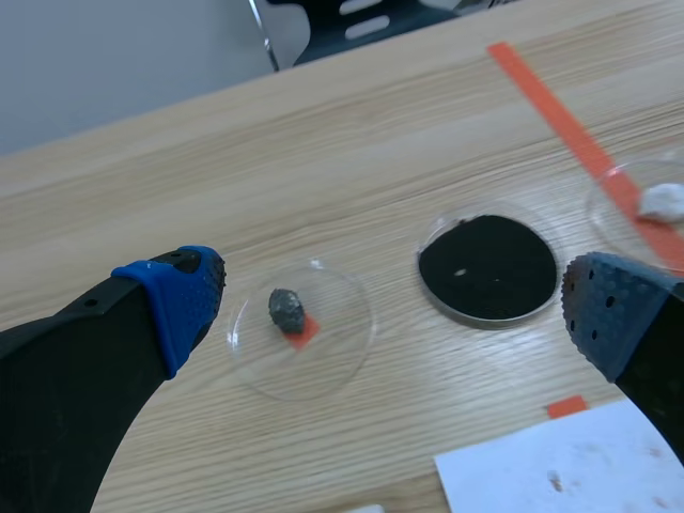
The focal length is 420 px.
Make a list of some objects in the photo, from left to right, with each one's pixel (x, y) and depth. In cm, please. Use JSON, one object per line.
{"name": "dark gray rock", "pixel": [286, 312], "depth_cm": 25.3}
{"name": "orange tape strip", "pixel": [312, 328], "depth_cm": 26.5}
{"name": "clear petri dish", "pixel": [339, 306], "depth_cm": 27.1}
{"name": "black powder", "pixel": [486, 266], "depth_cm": 26.7}
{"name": "orange tape strip", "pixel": [574, 404], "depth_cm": 21.5}
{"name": "clear petri dish", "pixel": [604, 216], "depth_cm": 27.4}
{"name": "white sheet of paper", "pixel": [609, 459], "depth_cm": 19.8}
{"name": "orange tape strip", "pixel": [662, 238], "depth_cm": 25.8}

